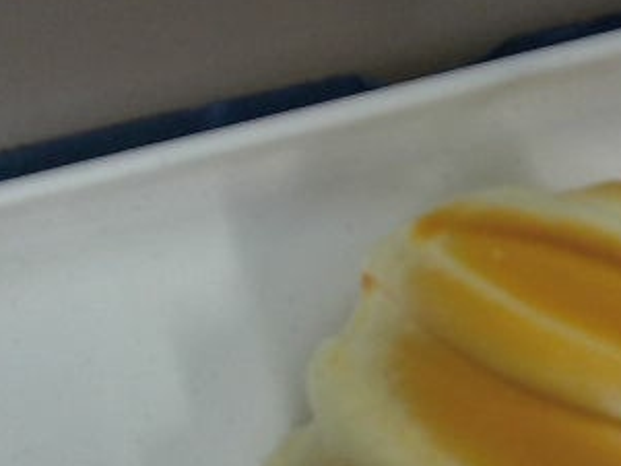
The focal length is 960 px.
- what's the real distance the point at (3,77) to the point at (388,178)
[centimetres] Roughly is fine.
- 6 centimetres
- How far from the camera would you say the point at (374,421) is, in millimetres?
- 117 millimetres
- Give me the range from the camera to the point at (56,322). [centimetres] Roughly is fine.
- 15 centimetres
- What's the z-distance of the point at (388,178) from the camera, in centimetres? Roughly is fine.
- 14 centimetres
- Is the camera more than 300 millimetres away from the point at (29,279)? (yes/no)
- no
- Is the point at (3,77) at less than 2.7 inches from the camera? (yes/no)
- no
